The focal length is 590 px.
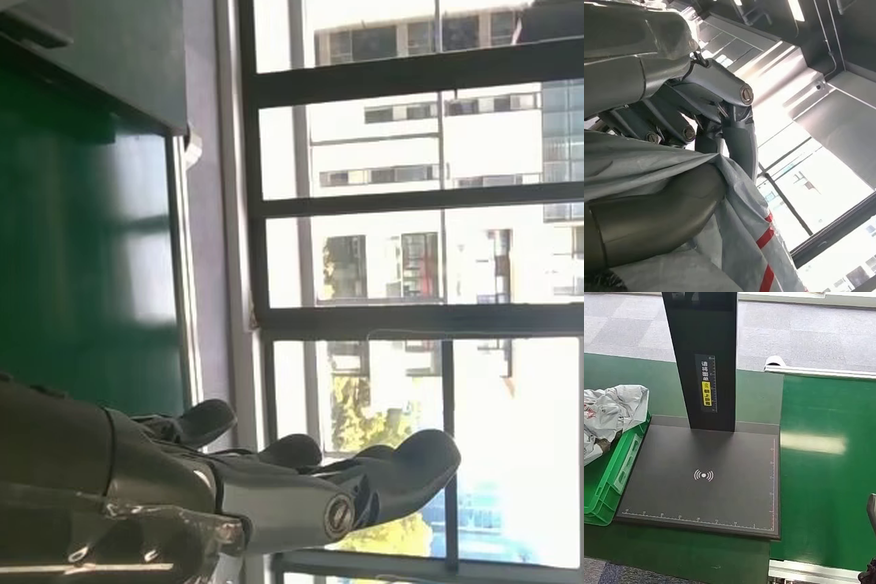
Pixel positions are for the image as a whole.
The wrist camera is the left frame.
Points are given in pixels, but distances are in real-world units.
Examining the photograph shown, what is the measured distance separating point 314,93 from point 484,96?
2.074 feet

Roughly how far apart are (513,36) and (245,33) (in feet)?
3.360

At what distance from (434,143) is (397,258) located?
422mm

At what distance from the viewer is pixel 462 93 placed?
2.008 metres

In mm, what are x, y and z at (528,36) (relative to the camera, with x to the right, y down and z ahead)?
(769, -830, 1890)

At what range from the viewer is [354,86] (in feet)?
7.137

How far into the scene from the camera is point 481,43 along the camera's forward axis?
196.1cm

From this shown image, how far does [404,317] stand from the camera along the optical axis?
6.932 feet

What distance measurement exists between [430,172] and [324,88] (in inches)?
20.89

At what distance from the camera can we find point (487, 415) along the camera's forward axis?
1986 mm

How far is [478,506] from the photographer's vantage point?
1977 mm

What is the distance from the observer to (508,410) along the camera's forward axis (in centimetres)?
195.9

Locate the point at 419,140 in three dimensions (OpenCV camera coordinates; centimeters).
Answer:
(45.5, -53.5, 208.3)

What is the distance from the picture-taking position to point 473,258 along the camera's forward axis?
6.610ft

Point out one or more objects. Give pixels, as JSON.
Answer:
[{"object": "leafy tree", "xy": [351, 407]}]
